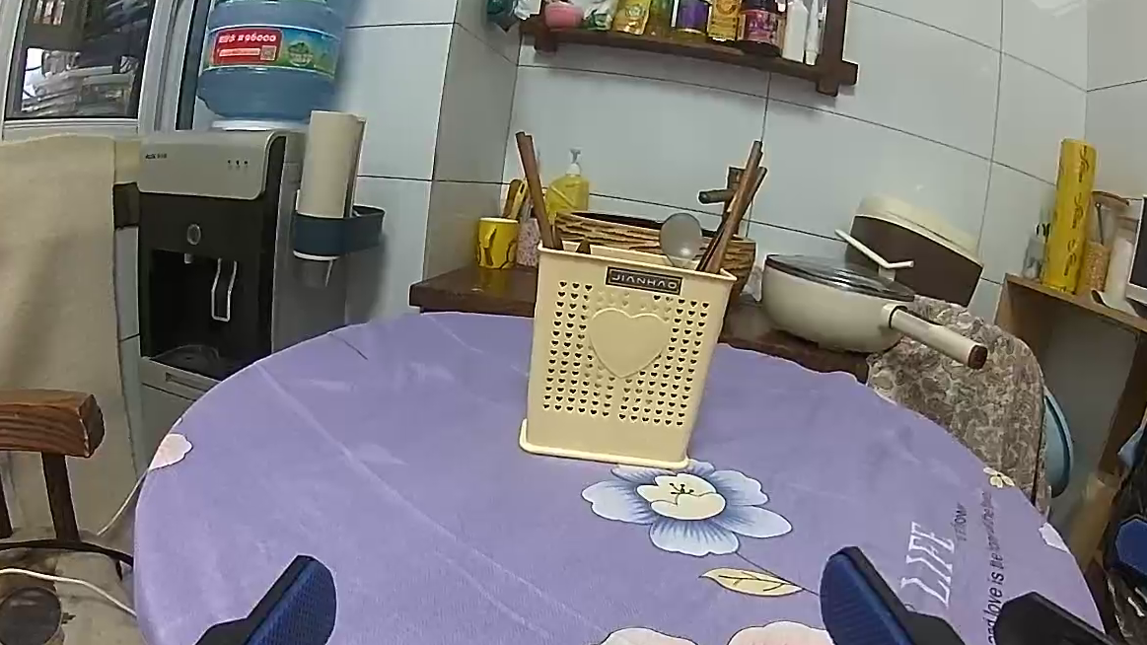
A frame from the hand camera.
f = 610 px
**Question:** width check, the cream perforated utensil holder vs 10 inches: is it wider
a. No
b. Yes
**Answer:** a

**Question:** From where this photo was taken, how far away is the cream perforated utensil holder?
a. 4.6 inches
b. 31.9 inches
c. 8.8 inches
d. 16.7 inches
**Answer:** d

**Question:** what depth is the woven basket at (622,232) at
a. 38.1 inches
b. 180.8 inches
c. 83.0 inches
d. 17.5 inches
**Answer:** a

